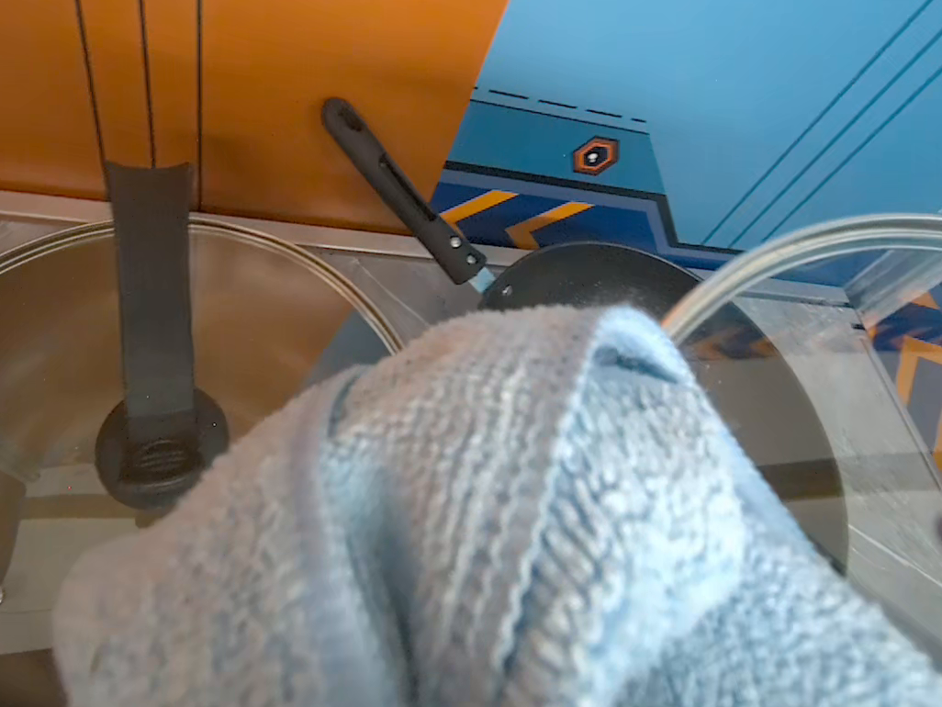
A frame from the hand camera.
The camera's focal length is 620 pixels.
How far are the gripper fingertips from the cloth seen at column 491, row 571 (centimeters)? Round it. Digits only.

4

